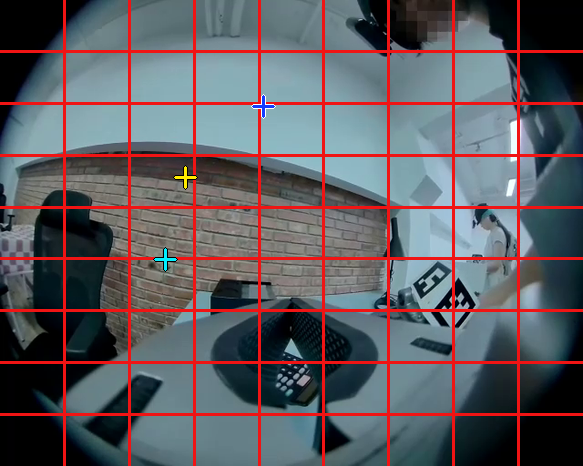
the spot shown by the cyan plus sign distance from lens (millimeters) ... 506
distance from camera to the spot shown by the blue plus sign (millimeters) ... 546
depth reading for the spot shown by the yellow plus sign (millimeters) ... 547
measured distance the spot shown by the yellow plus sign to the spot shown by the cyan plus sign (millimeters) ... 407
